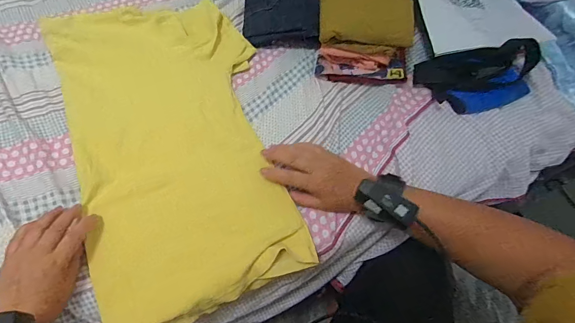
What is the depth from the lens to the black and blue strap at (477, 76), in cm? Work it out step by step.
Opposite edges: (413, 83), (541, 55)
True span parallel to the image plane ≈ 21.5 cm
Span in pixels = √((541 - 413)² + (83 - 55)²) = 131 px
Focal length ≈ 330 px
Distance = focal length · true span / span in pixels = 330 · 21.5 / 131 = 54.2 cm
